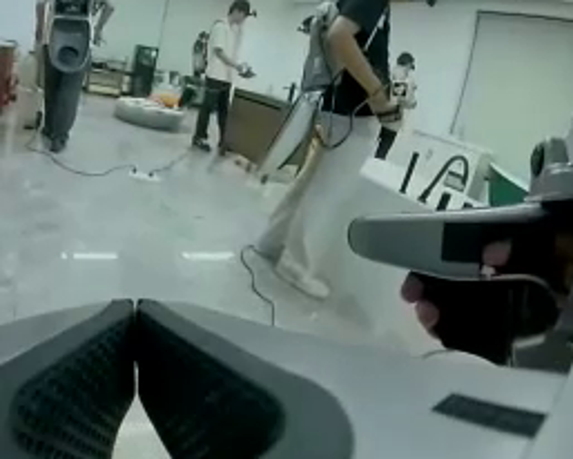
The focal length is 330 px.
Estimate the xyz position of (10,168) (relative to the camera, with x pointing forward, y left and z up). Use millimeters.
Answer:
(1669, 1737, 315)

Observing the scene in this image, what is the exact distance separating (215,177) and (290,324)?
175.3 cm

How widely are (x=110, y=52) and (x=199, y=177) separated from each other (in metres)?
3.659

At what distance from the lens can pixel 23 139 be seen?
7.058ft

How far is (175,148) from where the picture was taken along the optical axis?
11.125ft

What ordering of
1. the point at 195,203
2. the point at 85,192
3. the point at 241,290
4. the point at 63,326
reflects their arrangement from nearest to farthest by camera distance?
the point at 63,326
the point at 241,290
the point at 85,192
the point at 195,203

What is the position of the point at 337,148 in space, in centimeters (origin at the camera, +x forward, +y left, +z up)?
(157.5, -23.7, 34.9)

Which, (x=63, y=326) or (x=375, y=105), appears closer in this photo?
(x=63, y=326)

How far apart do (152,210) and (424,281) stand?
1964mm

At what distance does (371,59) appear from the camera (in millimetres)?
1377

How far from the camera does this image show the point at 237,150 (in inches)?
136.74

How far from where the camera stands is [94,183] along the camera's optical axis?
197.8cm

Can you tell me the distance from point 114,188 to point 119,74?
3916 millimetres

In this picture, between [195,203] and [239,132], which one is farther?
[239,132]

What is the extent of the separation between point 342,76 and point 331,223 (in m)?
0.709

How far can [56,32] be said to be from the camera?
67.99 inches

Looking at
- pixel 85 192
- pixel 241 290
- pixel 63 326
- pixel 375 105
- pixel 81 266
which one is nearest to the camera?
pixel 63 326

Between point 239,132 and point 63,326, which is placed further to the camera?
point 239,132

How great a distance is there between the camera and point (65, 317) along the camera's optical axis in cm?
8.8

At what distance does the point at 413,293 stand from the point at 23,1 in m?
6.051

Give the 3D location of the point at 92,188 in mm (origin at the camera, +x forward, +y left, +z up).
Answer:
(1916, 1202, 220)

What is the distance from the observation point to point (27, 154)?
6.387ft

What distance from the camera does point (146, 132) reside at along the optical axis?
142.59 inches
